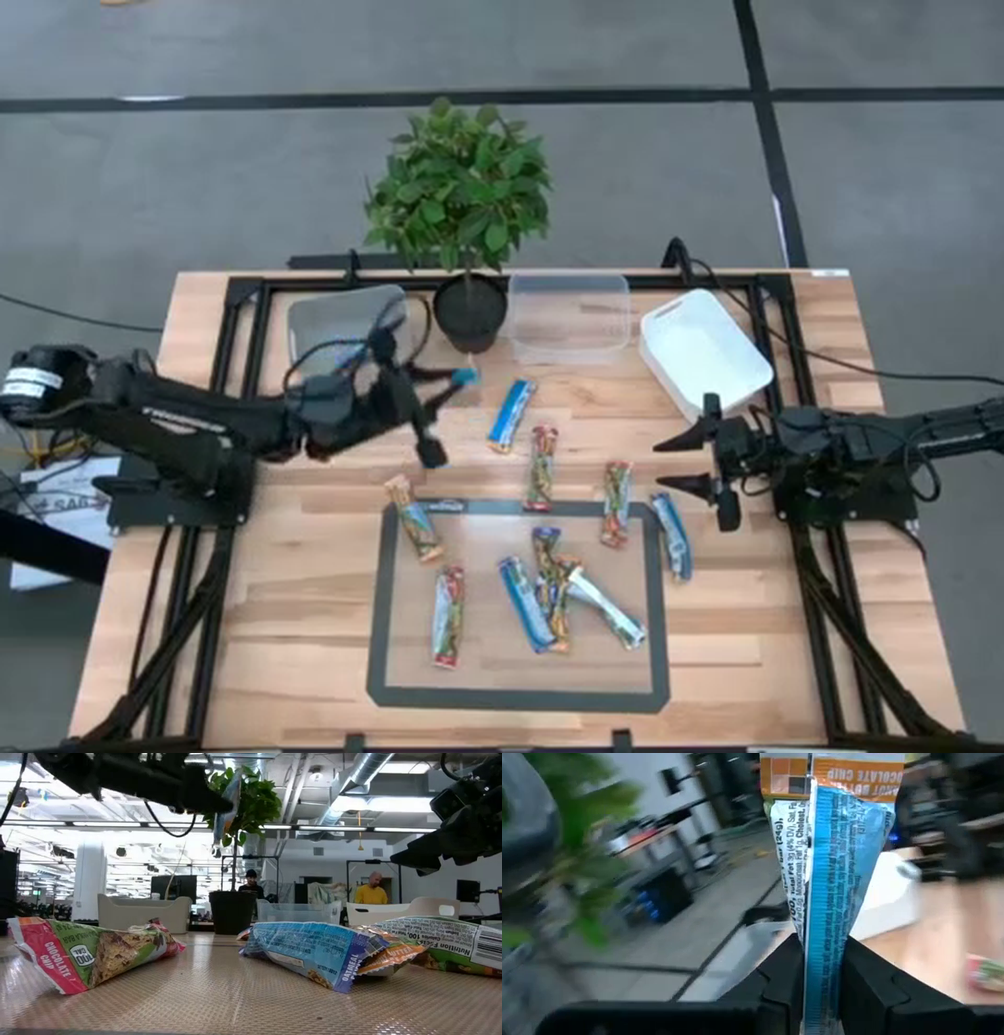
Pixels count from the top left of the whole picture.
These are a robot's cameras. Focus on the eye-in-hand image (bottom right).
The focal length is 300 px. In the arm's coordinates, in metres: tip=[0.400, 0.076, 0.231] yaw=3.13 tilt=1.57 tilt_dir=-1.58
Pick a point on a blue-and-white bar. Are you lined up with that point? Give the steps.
Blue-and-white bar: at (832, 845)
Where the gripper would land, going straight down: (820, 946)
Error right in the image ≈ 0.012 m
Error up in the image ≈ -0.018 m, ignoring height (the point only appears above the landing spot because of the viewpoint)
Image right, in the arm's axes = (cos(yaw), sin(yaw)) = (cos(3.13), sin(3.13)) = (-1.000, 0.012)
Image up, in the arm's axes = (-sin(yaw), cos(yaw)) = (-0.012, -1.000)
Move = error right * image right + error up * image up = 0.012 * (-1.000, 0.012) + (-0.018) * (-0.012, -1.000) = (-0.012, 0.018) m
New position = tip + move = (0.400, 0.076) + (-0.012, 0.018) = (0.388, 0.094) m
Distance to move = sqrt((-0.012)^2 + 0.018^2) = 0.022 m
Lined up (within 0.02 m)? 0.022 >= 0.02, so no
